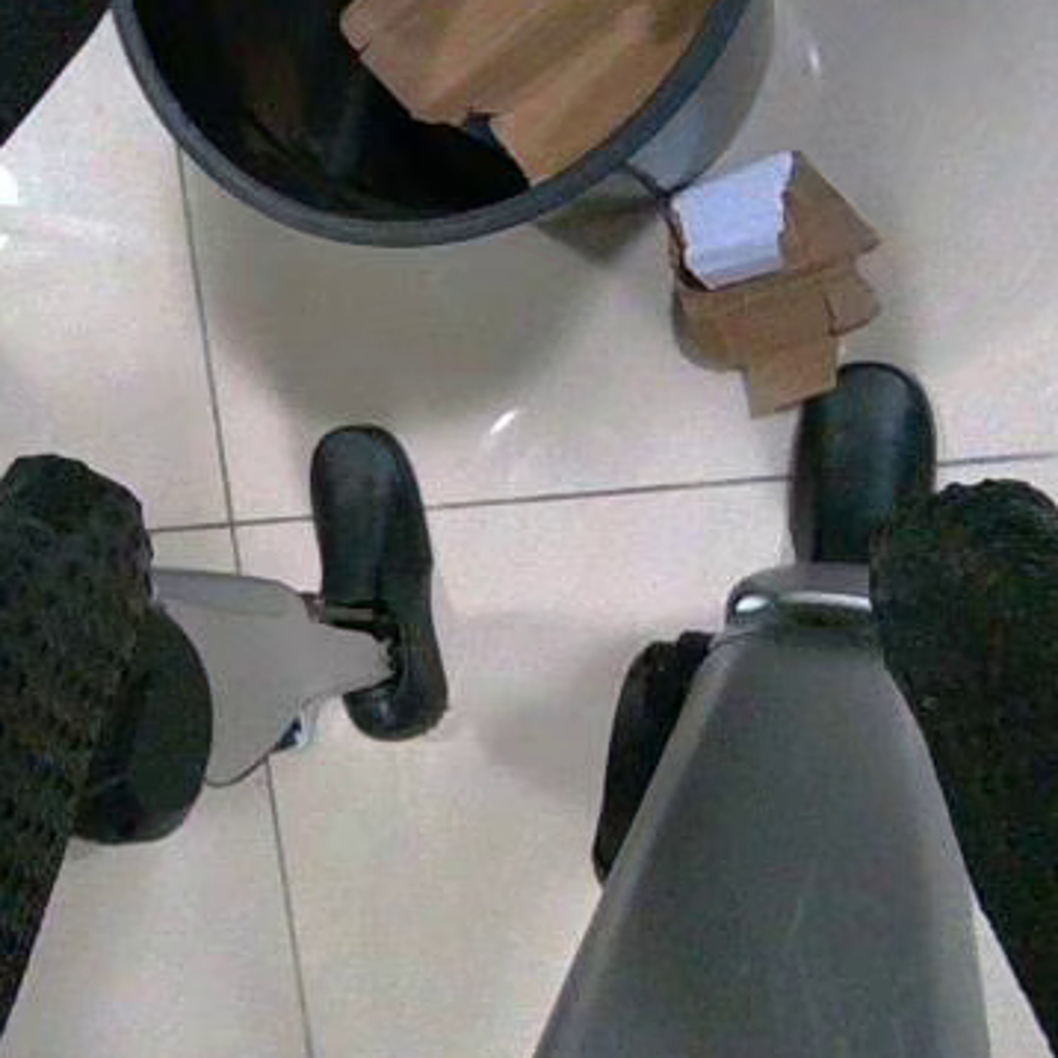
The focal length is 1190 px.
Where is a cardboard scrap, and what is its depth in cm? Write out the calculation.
Position in the image: (778, 329)
Edges: (692, 341), (877, 235)
Span in the image = √((877 - 692)² + (341 - 235)²) = 213 px
True span ≈ 10.4 cm
Depth = focal length · true span / span in the image = 1190 · 10.4 / 213 = 58.1 cm
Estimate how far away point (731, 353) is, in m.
0.62
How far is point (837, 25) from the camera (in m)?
0.59
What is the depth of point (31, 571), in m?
0.08
